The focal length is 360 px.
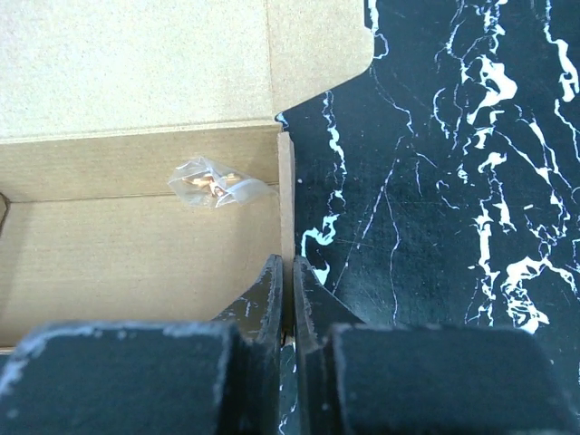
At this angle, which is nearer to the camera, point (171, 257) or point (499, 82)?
point (171, 257)

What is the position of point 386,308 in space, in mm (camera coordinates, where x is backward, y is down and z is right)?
(-230, 57, 60)

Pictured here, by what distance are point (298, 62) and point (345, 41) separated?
0.02 metres

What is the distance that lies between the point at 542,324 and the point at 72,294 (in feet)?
0.93

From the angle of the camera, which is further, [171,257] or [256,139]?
[171,257]

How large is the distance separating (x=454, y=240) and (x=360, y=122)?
10.6 centimetres

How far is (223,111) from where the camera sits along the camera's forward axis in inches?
6.58

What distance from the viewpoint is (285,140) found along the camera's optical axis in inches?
6.27

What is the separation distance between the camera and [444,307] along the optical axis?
22.9 centimetres

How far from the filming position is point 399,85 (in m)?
0.26

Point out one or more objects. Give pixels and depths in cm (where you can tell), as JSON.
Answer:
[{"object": "small clear plastic packet", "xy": [213, 184]}, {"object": "paper box", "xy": [136, 245], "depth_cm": 20.1}]

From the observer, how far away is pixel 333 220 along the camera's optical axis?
24.4 cm

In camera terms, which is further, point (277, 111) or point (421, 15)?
point (421, 15)

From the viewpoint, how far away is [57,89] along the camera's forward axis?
170 mm

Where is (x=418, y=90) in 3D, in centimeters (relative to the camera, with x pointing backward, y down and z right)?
(-26.3, -9.8, 9.3)

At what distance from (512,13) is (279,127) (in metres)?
0.24

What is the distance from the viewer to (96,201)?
0.21 meters

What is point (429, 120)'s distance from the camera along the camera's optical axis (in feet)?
0.84
